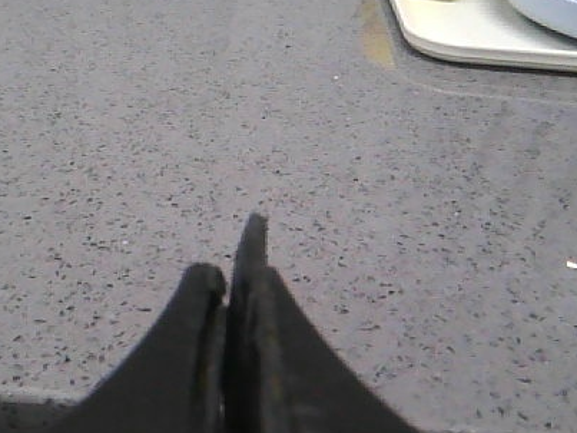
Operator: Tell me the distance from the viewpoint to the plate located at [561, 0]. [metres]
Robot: Approx. 0.440 m.
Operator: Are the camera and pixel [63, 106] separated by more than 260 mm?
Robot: Yes.
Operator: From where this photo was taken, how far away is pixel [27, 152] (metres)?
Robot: Approx. 0.293 m.
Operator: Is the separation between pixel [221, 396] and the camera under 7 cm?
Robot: No.
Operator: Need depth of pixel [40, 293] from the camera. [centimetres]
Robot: Approx. 21.9 cm.
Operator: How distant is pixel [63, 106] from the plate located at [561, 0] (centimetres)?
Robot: Approx. 30.9 cm.
